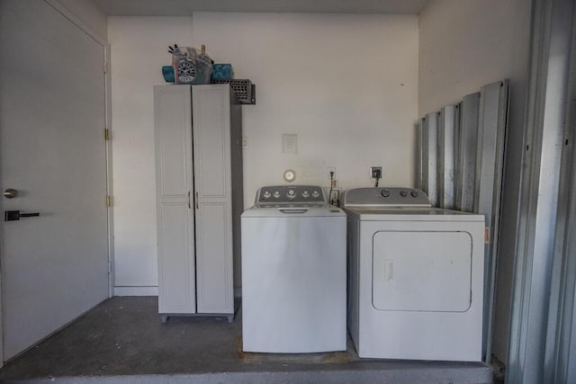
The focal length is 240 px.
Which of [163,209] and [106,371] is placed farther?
[163,209]

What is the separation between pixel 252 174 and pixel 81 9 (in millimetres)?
1998

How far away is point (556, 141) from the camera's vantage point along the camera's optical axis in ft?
3.61

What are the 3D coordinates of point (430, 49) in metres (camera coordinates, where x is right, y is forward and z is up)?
(1.27, 2.16, 1.27)

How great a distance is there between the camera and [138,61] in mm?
2387

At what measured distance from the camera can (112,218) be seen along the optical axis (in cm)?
239

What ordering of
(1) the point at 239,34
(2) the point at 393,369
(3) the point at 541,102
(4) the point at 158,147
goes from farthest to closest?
(1) the point at 239,34 → (4) the point at 158,147 → (2) the point at 393,369 → (3) the point at 541,102

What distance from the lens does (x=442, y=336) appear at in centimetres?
141

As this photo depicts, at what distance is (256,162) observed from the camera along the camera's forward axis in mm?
2371

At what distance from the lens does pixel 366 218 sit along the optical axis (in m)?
1.43

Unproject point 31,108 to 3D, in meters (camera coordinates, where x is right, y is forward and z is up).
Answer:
(-1.74, 1.64, 0.57)

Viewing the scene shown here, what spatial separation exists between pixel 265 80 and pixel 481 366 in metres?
2.65

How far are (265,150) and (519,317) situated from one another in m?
2.08

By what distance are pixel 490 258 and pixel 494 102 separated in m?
0.91

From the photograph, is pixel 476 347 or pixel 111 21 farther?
pixel 111 21

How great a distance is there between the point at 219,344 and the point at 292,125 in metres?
1.91

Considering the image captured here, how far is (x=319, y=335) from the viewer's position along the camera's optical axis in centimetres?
150

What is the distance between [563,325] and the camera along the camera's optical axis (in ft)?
3.51

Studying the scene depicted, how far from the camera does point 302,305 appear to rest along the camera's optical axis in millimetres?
1482

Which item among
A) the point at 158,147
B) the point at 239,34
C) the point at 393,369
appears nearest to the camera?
the point at 393,369

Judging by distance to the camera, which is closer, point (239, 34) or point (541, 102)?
point (541, 102)

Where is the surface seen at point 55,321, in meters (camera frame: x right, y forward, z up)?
(-1.73, 1.80, -0.97)

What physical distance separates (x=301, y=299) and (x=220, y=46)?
2.33 m
